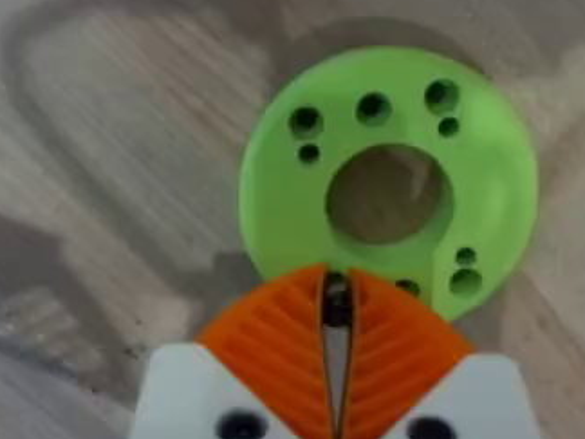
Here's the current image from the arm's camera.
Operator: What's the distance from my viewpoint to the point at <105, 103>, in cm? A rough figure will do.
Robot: 20 cm.
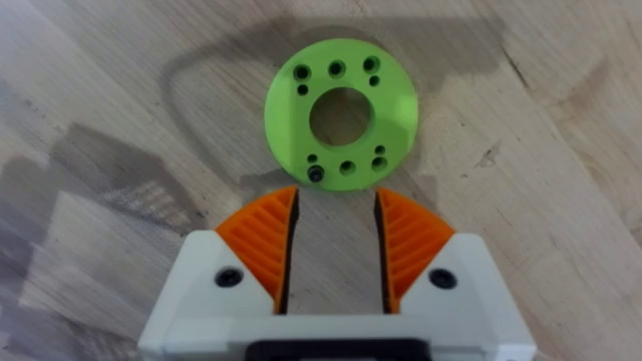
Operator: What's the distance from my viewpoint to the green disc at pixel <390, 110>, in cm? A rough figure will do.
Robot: 21 cm.
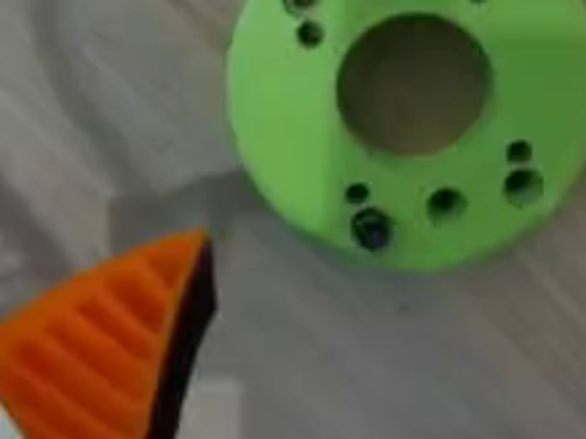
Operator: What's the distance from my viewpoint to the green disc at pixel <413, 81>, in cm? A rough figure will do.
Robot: 25 cm.
